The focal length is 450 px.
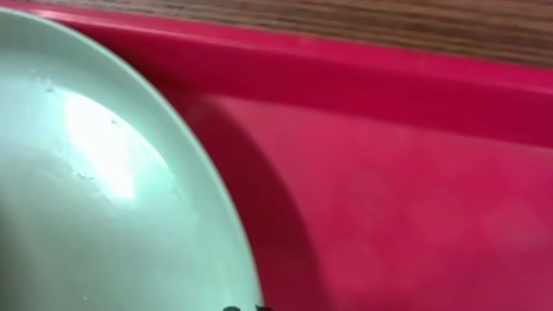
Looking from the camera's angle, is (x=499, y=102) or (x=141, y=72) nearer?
(x=499, y=102)

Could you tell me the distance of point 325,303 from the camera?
0.119 metres

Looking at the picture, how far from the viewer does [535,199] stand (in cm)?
11.3

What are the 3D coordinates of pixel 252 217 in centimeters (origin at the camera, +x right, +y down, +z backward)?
(-0.7, 1.7, -12.4)

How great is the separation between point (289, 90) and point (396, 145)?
0.031m

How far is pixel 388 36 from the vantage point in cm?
12.4

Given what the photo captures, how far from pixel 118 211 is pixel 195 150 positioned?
2.9cm

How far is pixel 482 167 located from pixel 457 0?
4.4 centimetres

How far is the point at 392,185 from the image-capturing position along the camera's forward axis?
0.119 meters

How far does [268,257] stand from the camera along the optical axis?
12.2 cm

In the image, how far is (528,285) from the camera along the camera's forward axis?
112 mm

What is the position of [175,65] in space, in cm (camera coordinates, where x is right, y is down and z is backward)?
(-2.8, -2.5, -12.2)

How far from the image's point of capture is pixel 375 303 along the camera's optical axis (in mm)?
117

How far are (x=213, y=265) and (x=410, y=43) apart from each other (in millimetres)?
79

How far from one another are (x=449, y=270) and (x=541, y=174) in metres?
0.032

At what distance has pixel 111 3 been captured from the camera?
0.450 feet

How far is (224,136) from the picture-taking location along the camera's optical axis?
12.6 cm

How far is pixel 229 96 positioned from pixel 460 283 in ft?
0.253

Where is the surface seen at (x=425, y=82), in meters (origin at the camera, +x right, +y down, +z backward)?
(0.034, -0.017, -0.107)
